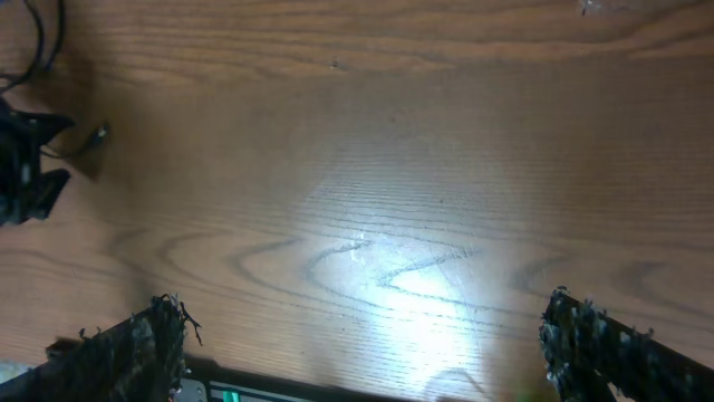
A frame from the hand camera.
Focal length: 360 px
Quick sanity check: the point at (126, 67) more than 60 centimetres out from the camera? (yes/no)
no
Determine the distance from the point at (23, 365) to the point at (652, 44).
97.4 centimetres
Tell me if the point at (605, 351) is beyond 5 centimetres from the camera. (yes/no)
yes
